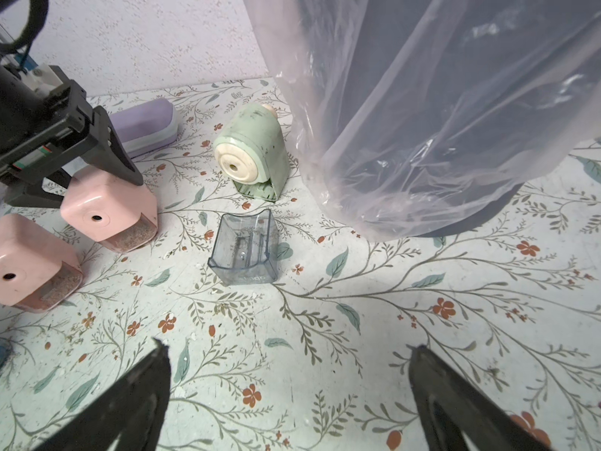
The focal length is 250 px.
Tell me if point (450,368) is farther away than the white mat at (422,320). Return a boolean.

False

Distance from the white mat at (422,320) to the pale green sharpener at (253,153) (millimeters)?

My estimate is 197 millimeters.

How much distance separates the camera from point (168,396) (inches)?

It's roughly 3.6 inches from the lens.

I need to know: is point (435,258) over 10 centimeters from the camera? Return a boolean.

True

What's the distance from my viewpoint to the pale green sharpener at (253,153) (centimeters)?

Looks like 23.6 centimeters.

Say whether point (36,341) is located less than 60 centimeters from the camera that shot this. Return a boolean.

True

